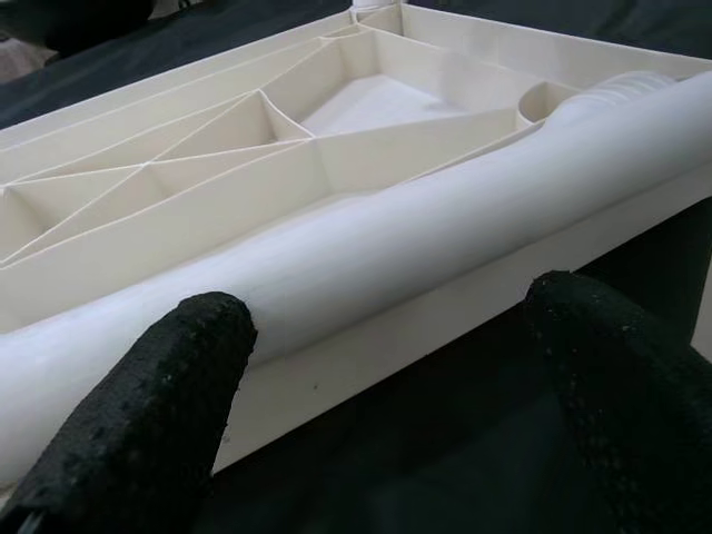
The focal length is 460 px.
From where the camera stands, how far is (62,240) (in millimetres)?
191

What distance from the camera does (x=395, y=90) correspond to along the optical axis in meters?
0.308

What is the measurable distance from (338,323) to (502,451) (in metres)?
0.065

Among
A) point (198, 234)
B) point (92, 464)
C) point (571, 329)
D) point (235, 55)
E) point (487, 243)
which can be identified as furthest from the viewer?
point (235, 55)

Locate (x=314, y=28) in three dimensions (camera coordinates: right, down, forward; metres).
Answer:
(-0.036, -0.180, 0.344)

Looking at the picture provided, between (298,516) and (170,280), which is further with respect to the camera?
(298,516)

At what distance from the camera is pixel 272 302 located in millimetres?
97

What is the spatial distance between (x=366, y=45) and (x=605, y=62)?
0.601ft

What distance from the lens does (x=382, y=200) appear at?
0.107 meters

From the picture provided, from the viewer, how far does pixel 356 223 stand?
102 mm

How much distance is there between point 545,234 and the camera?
4.52 inches

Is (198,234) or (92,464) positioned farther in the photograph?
(198,234)

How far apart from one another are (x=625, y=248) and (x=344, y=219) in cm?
12.1

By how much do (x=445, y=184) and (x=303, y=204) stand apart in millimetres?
120

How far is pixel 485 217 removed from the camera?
0.347 feet

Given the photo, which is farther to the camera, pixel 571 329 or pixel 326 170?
pixel 326 170

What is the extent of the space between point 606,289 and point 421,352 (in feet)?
0.240

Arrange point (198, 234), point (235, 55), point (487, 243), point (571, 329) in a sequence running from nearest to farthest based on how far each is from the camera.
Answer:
point (571, 329), point (487, 243), point (198, 234), point (235, 55)

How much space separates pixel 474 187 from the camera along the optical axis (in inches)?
4.20

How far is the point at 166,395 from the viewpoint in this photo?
6.3 cm

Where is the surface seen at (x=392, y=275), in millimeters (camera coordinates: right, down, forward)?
(7, 3, 102)

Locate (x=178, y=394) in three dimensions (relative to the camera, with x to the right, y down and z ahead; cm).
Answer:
(-2.6, 1.9, 6.4)

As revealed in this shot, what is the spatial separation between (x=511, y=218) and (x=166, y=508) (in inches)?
3.54
